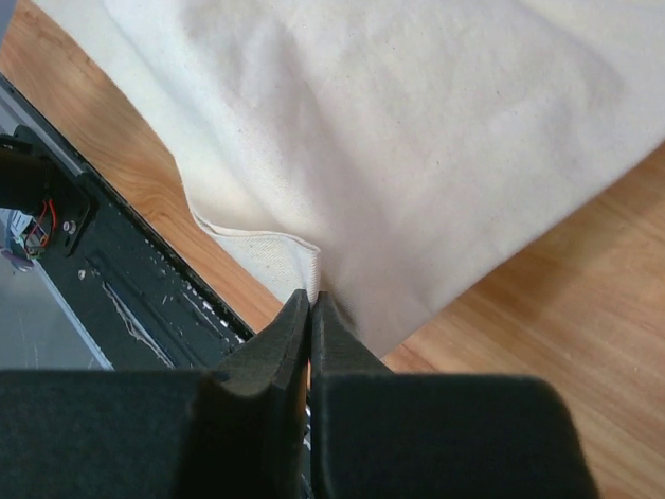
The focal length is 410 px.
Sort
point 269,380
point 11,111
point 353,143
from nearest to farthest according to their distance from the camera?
1. point 269,380
2. point 353,143
3. point 11,111

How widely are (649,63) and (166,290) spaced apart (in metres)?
0.36

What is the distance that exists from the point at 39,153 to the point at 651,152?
1.851 ft

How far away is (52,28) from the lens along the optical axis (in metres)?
0.49

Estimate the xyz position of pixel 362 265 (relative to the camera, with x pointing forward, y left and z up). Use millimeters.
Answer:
(179, -13, -7)

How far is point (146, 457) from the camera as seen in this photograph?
0.03m

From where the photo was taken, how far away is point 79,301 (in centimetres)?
41.4

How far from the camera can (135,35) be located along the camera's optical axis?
0.20m

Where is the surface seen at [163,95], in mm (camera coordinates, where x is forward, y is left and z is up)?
(206, 85, 77)

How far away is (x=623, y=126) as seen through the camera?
195 mm

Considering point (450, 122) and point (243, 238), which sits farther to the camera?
point (450, 122)

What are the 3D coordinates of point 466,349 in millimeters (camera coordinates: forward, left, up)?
(234, -76, -57)

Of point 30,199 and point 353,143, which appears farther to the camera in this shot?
point 30,199

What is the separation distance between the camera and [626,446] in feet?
0.64

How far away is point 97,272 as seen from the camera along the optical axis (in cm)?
40.2

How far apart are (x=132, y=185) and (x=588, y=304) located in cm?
38.3

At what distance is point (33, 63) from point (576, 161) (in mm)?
616

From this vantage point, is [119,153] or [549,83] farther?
[119,153]

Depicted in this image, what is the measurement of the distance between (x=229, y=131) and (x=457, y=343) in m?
0.17

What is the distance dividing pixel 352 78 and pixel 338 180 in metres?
0.06

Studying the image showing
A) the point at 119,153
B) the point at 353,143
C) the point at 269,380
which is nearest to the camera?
the point at 269,380

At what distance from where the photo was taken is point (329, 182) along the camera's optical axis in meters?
0.19

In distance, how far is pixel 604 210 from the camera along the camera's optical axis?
0.680 ft
